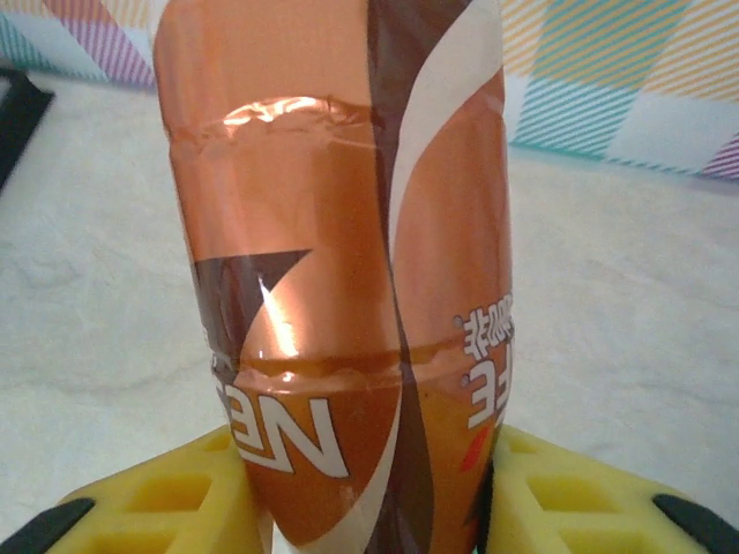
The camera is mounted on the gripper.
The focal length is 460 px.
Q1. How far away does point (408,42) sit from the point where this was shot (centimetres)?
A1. 6.1cm

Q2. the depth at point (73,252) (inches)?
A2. 19.7in

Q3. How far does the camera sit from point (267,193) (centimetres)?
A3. 6.2cm

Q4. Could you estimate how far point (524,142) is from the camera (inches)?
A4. 18.4in

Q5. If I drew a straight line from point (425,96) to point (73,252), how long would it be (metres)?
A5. 0.550m

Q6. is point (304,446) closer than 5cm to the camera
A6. Nope

